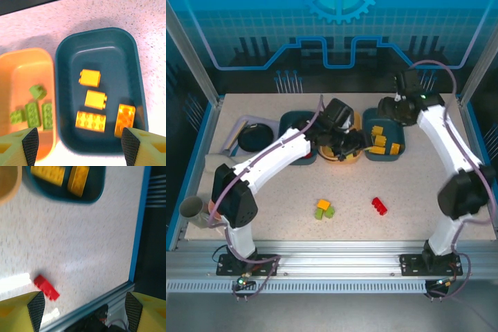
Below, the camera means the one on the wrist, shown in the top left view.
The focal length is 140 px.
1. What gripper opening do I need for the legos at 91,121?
approximately 1.4 inches
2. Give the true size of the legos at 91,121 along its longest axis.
approximately 2.5 inches
